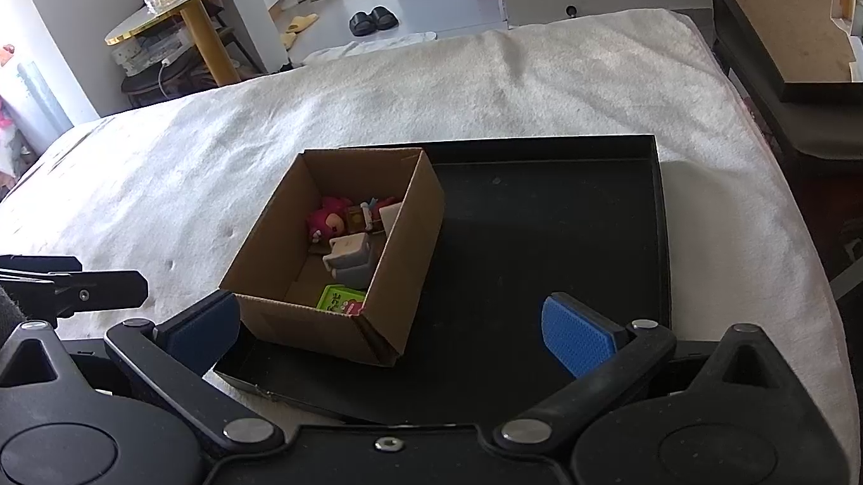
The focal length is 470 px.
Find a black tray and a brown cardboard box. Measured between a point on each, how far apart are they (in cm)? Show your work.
Black tray: pixel (542, 216), depth ≈ 48.0 cm
Brown cardboard box: pixel (275, 277), depth ≈ 48.3 cm
Offset across the image ≈ 28.9 cm
Depth offset = 48.3 - 48.0 = 0.3 cm
Total distance = sqrt(offset across the image^2 + depth offset^2) = sqrt(28.9^2 + 0.3^2) = 28.9 cm
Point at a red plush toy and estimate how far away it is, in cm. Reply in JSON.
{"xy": [328, 222], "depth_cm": 51.7}
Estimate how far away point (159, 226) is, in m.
0.716
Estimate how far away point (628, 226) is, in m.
0.432
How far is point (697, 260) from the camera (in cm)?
37.0
